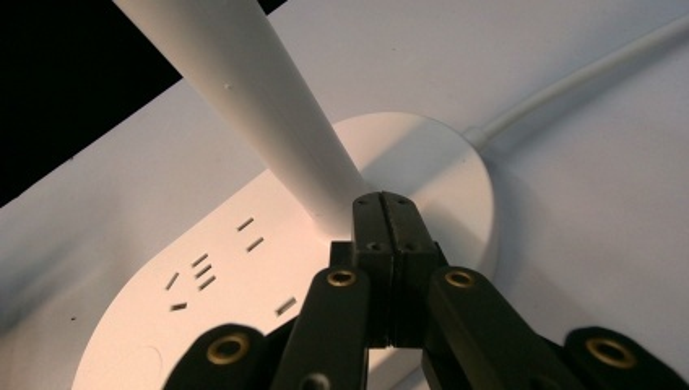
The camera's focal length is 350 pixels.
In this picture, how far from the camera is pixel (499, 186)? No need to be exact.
~6 in
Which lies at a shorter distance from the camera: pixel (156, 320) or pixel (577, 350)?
pixel (577, 350)
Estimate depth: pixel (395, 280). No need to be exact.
~3 in
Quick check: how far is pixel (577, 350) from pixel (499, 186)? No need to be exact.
~4 in
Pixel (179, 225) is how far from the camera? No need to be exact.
~9 in
